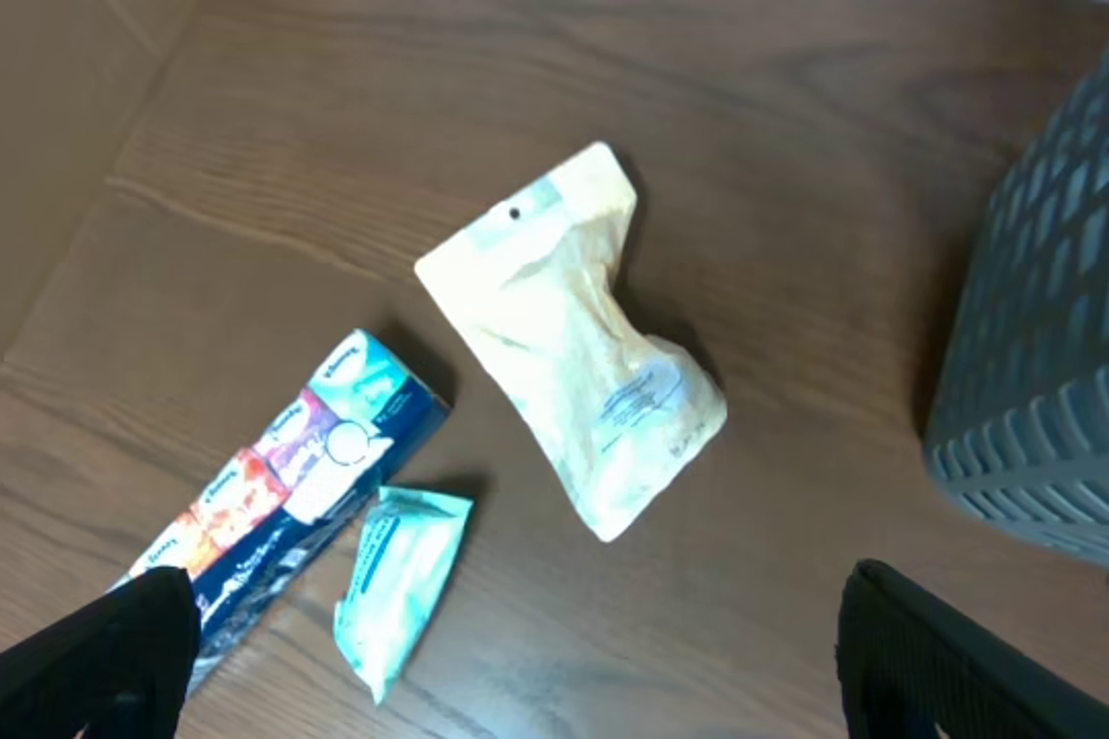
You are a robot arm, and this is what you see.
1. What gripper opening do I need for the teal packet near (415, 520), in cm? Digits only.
5.1
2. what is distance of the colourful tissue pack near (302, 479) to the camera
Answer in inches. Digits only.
16.1
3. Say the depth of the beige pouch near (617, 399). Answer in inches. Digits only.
15.7
